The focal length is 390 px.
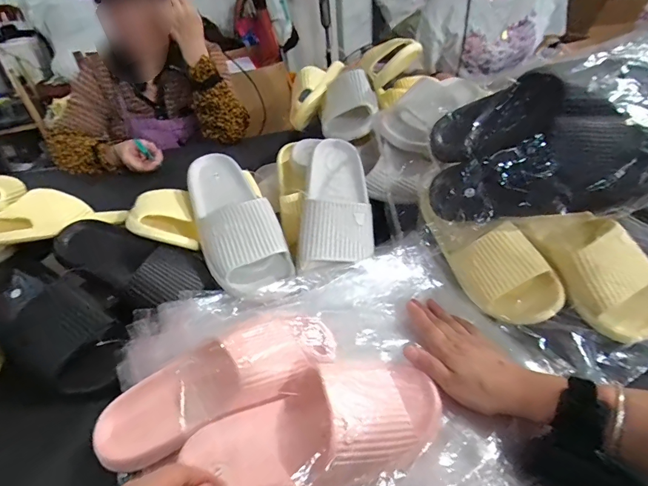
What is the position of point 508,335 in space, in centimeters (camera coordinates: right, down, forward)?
(22.4, 11.3, 47.5)

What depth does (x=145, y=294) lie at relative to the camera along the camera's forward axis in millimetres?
501

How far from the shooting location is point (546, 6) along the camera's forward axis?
1.09 meters

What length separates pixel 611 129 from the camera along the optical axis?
1.499 ft

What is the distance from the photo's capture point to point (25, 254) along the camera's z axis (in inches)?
22.77

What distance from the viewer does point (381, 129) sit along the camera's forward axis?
24.83 inches

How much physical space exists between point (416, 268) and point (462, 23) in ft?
3.04

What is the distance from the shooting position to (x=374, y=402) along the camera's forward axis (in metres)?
0.37

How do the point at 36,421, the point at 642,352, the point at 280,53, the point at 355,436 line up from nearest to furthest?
1. the point at 355,436
2. the point at 642,352
3. the point at 36,421
4. the point at 280,53

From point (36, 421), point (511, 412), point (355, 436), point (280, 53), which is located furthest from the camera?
point (280, 53)

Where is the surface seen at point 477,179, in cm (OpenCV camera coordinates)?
(20.2, -8.3, 51.3)

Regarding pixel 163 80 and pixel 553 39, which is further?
pixel 553 39

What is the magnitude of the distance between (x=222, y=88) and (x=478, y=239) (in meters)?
0.73

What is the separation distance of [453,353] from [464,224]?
0.556 feet

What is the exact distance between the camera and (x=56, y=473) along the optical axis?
1.642 ft

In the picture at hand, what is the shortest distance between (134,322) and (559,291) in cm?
51.6

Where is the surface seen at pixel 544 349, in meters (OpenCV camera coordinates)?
(0.259, 0.126, 0.459)

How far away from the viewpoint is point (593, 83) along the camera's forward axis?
1.468 ft

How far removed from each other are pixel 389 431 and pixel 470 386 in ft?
0.34

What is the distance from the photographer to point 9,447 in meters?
0.48

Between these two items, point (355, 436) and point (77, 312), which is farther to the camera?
point (77, 312)

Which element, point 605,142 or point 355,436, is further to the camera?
point 605,142

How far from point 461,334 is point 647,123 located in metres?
0.31
